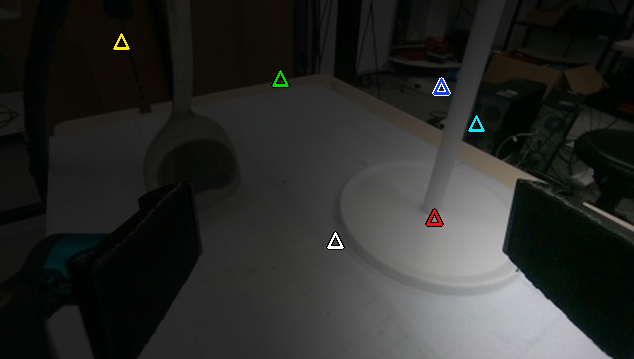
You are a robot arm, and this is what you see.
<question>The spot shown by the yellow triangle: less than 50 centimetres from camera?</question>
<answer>No</answer>
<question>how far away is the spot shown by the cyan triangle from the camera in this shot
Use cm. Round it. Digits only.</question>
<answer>166</answer>
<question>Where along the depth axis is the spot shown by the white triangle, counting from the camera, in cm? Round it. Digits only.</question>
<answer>34</answer>
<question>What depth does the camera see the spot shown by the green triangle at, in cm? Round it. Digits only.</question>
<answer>212</answer>
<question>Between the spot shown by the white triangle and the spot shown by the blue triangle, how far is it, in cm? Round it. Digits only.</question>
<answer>273</answer>
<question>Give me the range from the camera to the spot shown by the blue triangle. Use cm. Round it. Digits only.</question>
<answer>272</answer>
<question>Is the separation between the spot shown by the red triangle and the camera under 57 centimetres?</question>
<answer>Yes</answer>
